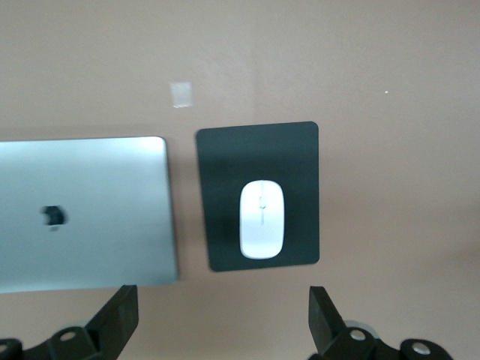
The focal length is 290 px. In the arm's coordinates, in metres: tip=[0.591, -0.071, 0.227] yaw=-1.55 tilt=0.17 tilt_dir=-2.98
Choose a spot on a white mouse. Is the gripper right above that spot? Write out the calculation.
White mouse: at (262, 211)
Going straight down, the gripper lands at: (230, 184)
Error right in the picture ~ 0.043 m
Error up in the picture ~ -0.038 m
Picture right, in the arm's axes = (cos(yaw), sin(yaw)) = (cos(-1.55), sin(-1.55)) = (0.021, -1.000)
Picture up, in the arm's axes = (-sin(yaw), cos(yaw)) = (1.000, 0.021)
Move = error right * picture right + error up * picture up = 0.043 * (0.021, -1.000) + (-0.038) * (1.000, 0.021) = (-0.037, -0.044) m
Goal = tip + move = (0.591, -0.071) + (-0.037, -0.044) = (0.554, -0.115) m
Distance to move = sqrt((-0.037)**2 + (-0.044)**2) = 0.057 m
Lined up (within 0.02 m)? 0.057 >= 0.02, so no
